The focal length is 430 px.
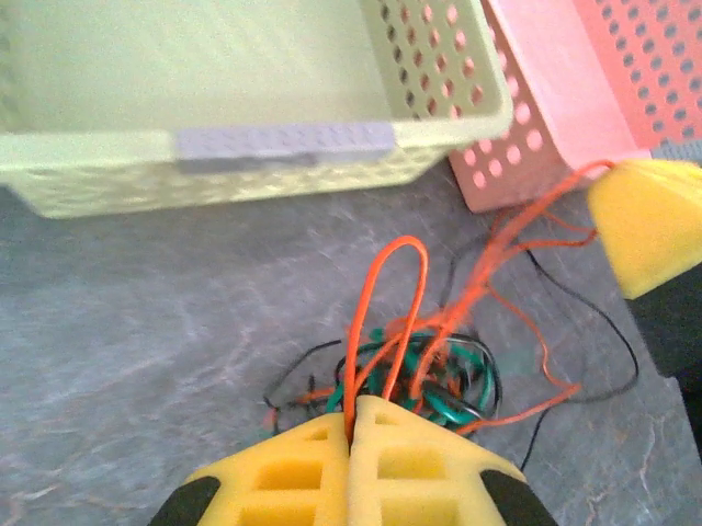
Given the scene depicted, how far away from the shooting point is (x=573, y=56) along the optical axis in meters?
0.350

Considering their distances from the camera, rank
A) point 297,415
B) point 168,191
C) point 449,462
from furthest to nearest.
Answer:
point 297,415
point 168,191
point 449,462

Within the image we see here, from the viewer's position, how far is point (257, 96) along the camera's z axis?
0.783 feet

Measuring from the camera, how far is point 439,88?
0.226m

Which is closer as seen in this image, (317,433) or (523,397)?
(317,433)

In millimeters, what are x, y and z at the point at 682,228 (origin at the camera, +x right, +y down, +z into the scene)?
(95, -10, 120)

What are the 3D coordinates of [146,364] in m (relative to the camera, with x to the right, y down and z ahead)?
(-0.088, 0.045, 0.190)

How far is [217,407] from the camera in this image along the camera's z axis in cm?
19.6

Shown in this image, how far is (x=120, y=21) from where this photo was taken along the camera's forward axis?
0.727 ft

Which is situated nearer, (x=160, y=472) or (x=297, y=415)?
(x=160, y=472)

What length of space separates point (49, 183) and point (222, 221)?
0.079m

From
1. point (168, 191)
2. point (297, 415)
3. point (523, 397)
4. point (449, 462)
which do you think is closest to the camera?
point (449, 462)

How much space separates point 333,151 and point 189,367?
11.8 cm

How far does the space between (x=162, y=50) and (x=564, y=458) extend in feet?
1.061

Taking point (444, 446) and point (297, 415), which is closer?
point (444, 446)

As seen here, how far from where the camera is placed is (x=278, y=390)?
8.17 inches

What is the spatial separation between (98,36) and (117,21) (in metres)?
0.014

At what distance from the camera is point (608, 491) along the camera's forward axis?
260 millimetres

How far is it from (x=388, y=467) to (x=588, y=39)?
42.0 centimetres

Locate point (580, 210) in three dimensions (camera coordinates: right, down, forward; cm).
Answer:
(17.2, -3.9, 31.3)

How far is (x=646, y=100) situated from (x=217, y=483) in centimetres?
40.8

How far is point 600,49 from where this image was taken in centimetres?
35.7

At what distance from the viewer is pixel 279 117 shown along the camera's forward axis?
24.1cm
